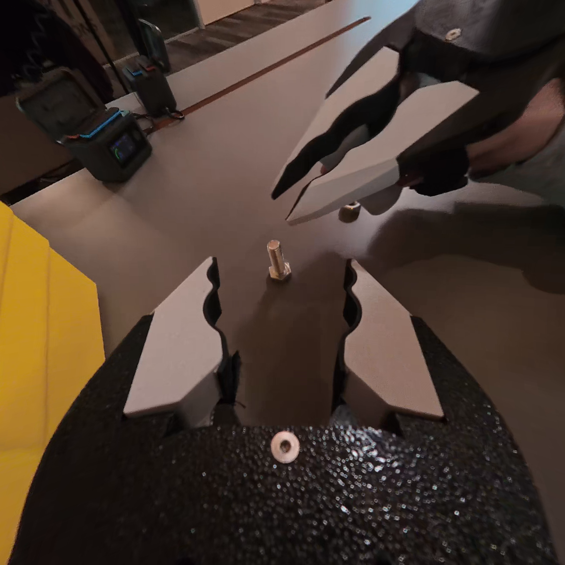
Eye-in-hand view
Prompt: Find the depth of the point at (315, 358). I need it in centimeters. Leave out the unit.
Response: 15.8

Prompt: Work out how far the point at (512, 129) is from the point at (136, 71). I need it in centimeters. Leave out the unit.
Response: 44.6

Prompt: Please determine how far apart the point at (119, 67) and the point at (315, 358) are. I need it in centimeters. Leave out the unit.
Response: 394.4

